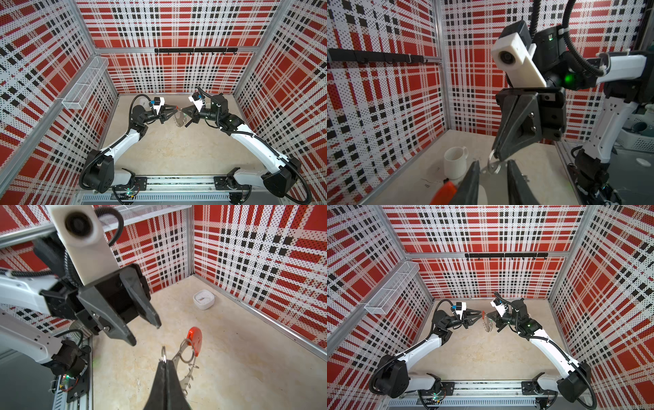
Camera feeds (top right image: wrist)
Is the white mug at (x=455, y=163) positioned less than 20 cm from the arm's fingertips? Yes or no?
no
